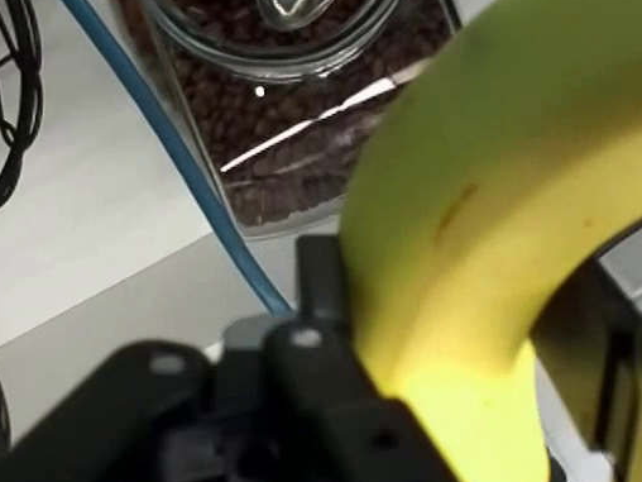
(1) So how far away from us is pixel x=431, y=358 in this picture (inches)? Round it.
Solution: around 6 inches
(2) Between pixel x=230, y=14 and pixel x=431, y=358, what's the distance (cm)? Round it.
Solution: around 33 centimeters
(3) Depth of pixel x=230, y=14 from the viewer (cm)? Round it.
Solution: around 45 centimeters
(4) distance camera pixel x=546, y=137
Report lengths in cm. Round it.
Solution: around 13 centimeters
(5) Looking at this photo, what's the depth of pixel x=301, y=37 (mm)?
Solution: around 454 millimeters
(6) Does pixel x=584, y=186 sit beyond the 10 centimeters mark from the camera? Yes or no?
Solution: yes
